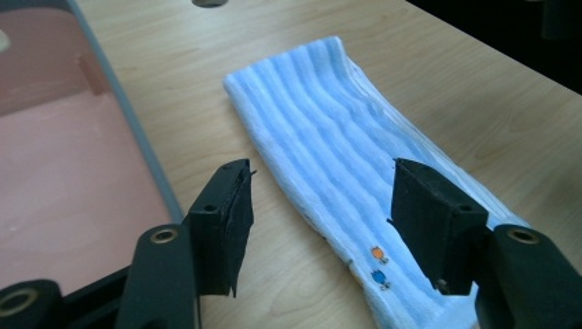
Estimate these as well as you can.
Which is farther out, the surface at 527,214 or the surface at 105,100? the surface at 105,100
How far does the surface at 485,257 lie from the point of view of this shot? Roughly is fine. ~68 millimeters
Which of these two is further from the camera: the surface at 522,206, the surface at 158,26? the surface at 158,26
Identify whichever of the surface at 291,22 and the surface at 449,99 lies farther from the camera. the surface at 291,22
